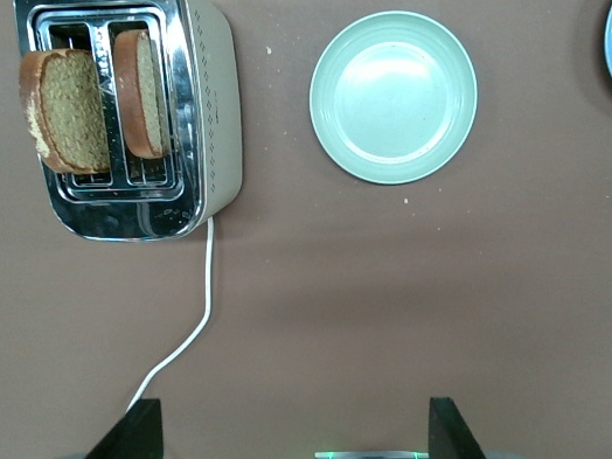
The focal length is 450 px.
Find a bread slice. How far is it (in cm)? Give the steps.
Pixel: (139, 103)
Edge pixels: (129, 30), (148, 158)
Size in pixels = sqrt((148 - 129)^2 + (158 - 30)^2) = 129 px
Physical size: about 10.3 cm
Depth = focal length * physical size / size in pixels = 450 * 10.3 / 129 = 35.9 cm
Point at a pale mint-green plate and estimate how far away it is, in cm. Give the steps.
Pixel: (394, 91)
Edge pixels: (332, 158), (454, 36)
Size in pixels = sqrt((454 - 332)^2 + (158 - 36)^2) = 173 px
Physical size: about 19.8 cm
Depth = focal length * physical size / size in pixels = 450 * 19.8 / 173 = 51.5 cm
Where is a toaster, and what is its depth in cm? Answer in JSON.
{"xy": [77, 0], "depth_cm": 37.4}
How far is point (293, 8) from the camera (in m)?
0.537
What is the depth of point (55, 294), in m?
0.644
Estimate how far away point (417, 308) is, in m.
0.628
